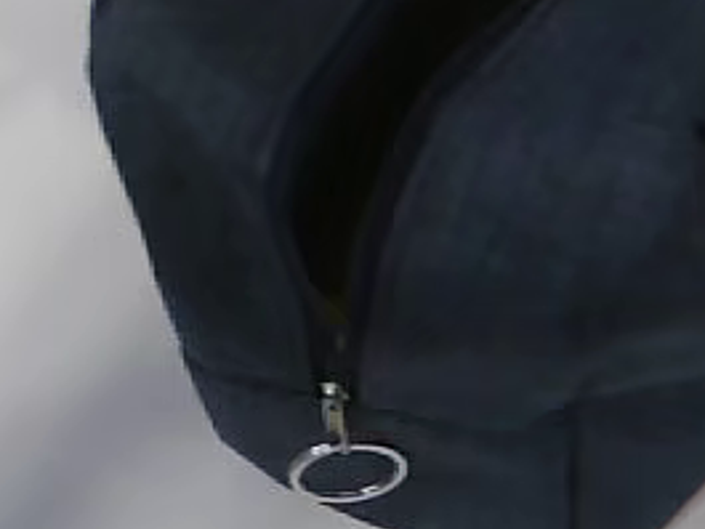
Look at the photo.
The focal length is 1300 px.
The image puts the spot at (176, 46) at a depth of 252 mm.
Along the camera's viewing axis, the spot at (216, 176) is 252 mm out.
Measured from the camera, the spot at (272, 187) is 246 mm away.
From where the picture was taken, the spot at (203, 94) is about 249 mm away.
